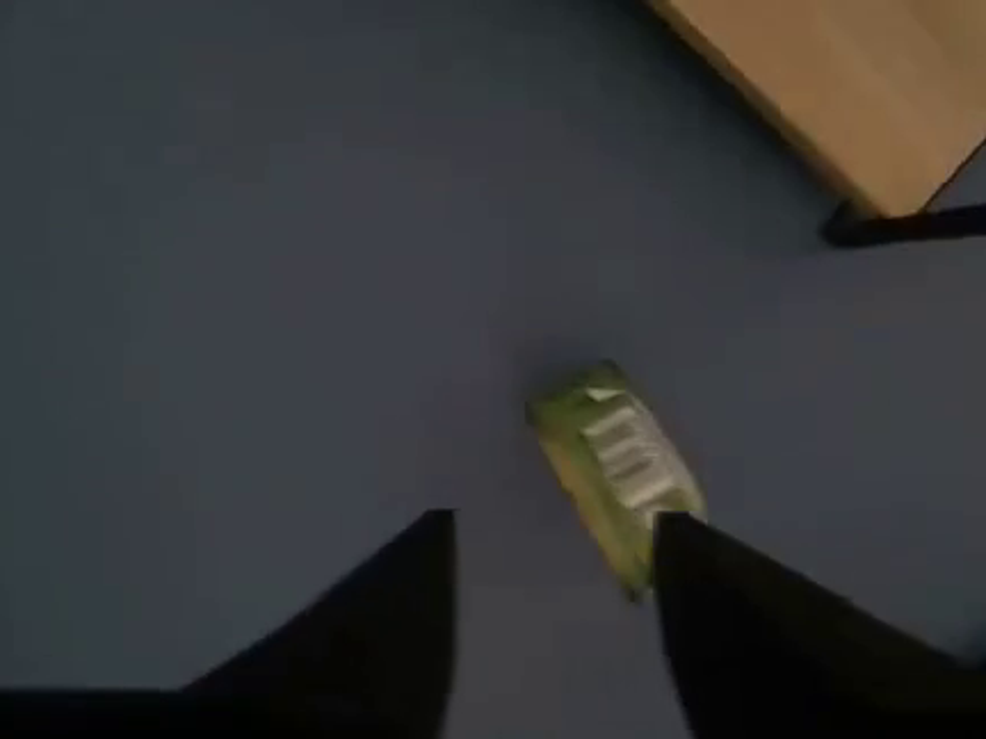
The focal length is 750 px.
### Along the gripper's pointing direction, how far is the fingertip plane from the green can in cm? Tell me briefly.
The green can: 10.6 cm.

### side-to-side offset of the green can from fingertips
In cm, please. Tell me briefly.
Something like 2.4 cm to the right.

